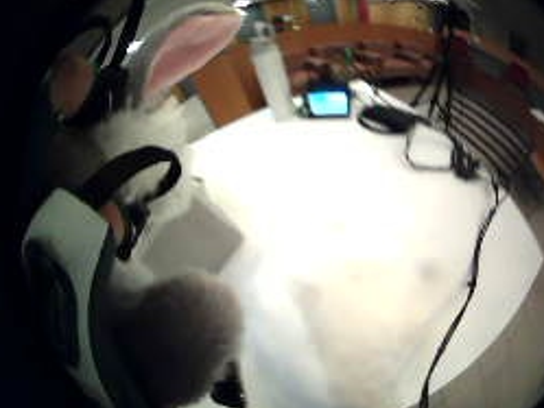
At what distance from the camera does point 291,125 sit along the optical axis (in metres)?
0.552

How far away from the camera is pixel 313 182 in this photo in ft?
1.249

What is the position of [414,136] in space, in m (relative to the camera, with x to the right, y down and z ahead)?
(0.368, -0.176, 0.344)

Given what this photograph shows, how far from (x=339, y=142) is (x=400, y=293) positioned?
372 millimetres

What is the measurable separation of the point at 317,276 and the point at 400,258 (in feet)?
0.457

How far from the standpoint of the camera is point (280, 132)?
1.798ft

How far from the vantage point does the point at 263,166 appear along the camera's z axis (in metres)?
0.476

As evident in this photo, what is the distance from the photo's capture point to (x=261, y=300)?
28.2 centimetres

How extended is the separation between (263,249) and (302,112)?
433mm

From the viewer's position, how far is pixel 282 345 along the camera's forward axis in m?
0.224

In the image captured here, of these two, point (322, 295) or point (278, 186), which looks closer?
point (322, 295)

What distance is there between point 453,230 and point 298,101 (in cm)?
61.5

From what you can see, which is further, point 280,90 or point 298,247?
point 280,90

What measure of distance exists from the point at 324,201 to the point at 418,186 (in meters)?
0.201

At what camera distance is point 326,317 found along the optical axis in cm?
22.8

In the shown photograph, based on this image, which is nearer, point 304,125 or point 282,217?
point 282,217

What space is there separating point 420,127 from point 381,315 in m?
0.487

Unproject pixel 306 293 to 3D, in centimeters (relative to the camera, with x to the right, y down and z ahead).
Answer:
(5.1, 14.4, 26.0)

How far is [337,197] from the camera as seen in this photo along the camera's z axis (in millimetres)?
335

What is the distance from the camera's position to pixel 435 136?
1.034 ft

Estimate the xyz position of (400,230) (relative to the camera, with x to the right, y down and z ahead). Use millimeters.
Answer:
(218, 50, 251)
